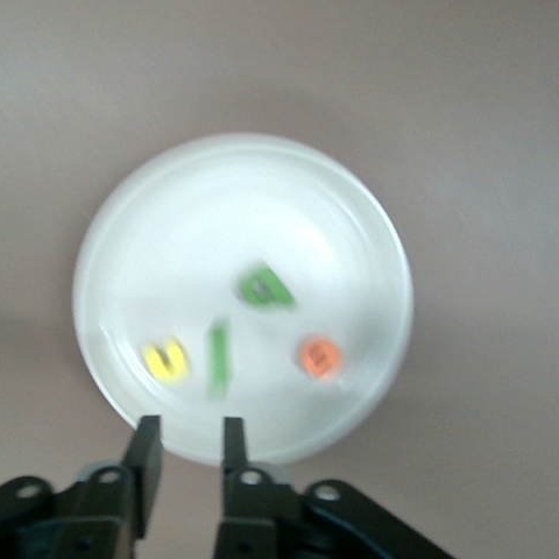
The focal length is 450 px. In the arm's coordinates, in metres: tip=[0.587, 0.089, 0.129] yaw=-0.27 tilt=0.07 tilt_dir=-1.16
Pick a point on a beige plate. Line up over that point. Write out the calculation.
Beige plate: pixel (197, 188)
Spot straight below the gripper: (195, 341)
Error right in the picture ≈ 0.002 m
Error up in the picture ≈ 0.096 m
Picture right, in the arm's axes = (cos(yaw), sin(yaw)) = (cos(-0.27), sin(-0.27)) = (0.964, -0.267)
Picture up, in the arm's axes = (-sin(yaw), cos(yaw)) = (0.267, 0.964)
Move = error right * picture right + error up * picture up = 0.002 * (0.964, -0.267) + 0.096 * (0.267, 0.964) = (0.028, 0.092) m
Goal = tip + move = (0.587, 0.089) + (0.028, 0.092) = (0.615, 0.181) m
Distance to move = sqrt(0.028^2 + 0.092^2) = 0.096 m
Lined up to begin with (within 0.02 m)? 0.096 >= 0.02, so no
